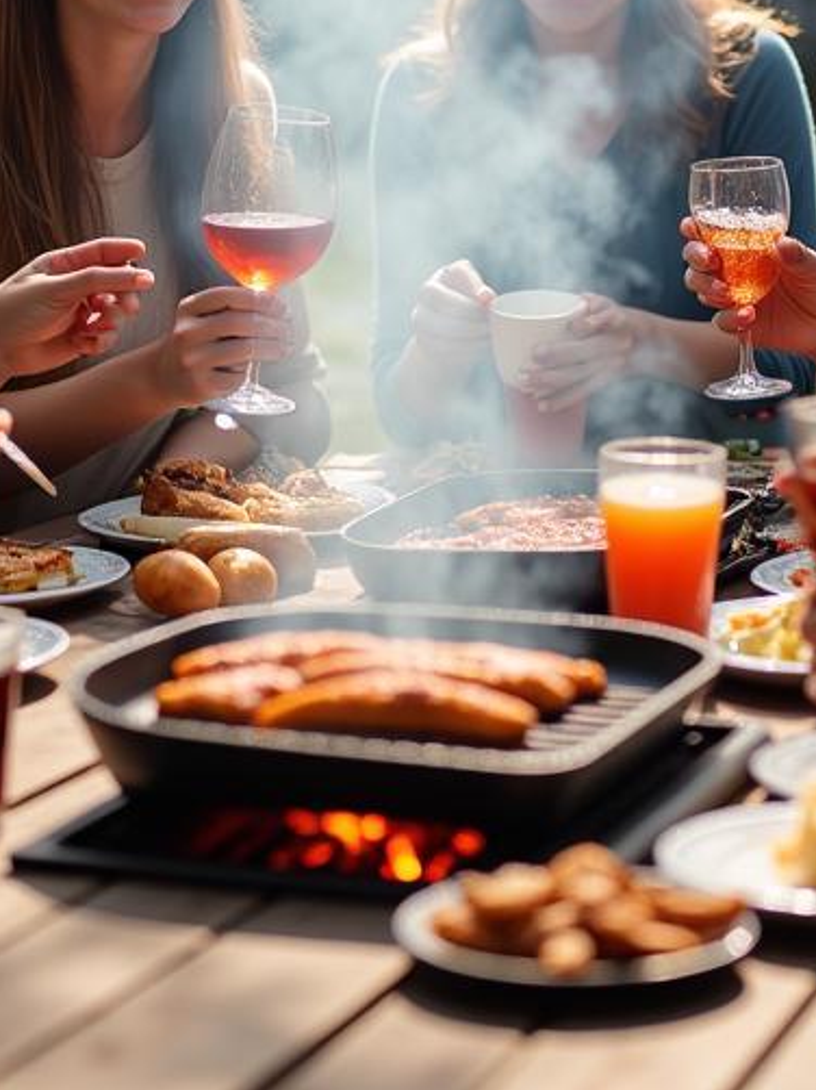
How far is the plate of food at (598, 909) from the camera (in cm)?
193.8
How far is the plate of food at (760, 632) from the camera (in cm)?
281.1
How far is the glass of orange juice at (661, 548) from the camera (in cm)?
280.1
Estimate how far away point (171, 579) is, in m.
3.068
